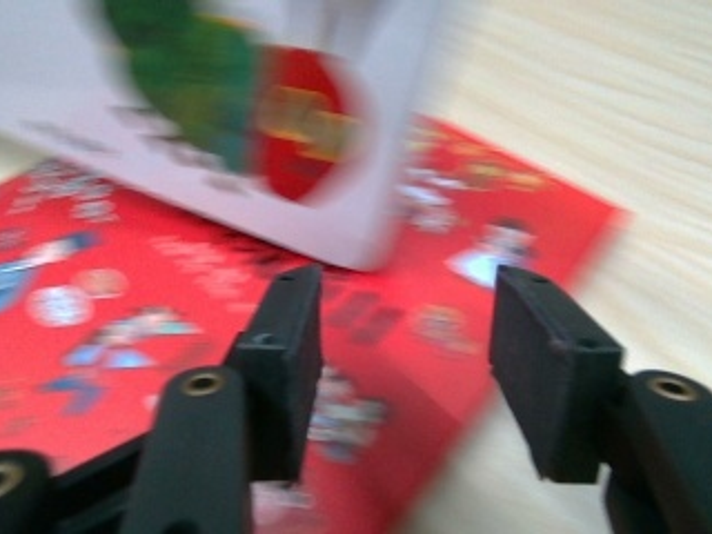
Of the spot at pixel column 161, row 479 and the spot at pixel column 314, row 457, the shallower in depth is the spot at pixel column 161, row 479.
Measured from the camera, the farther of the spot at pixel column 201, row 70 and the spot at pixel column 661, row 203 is the spot at pixel column 661, row 203.
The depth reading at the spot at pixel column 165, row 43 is 123 mm.
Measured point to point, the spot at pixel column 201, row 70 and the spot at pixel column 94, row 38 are 32 mm apart.
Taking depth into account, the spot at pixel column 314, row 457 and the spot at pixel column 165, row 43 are 110 mm apart.
